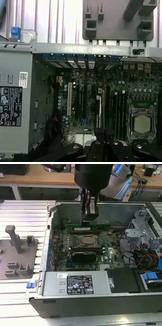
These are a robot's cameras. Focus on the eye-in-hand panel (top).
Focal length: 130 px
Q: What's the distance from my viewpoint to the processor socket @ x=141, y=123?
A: 0.359 metres
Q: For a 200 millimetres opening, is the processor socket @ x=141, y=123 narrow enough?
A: yes
